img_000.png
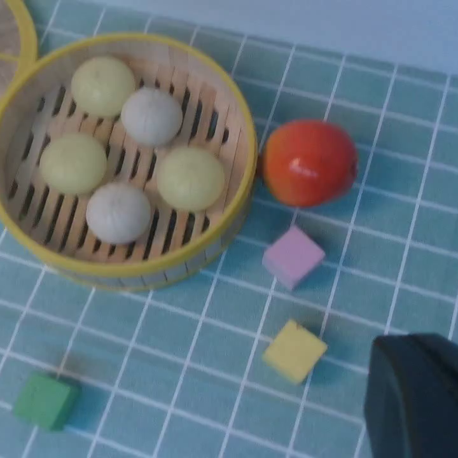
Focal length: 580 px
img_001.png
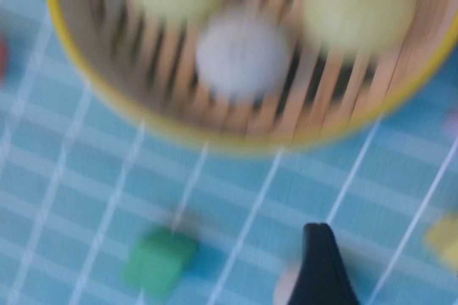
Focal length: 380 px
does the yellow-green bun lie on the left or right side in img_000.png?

left

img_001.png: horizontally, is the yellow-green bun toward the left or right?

right

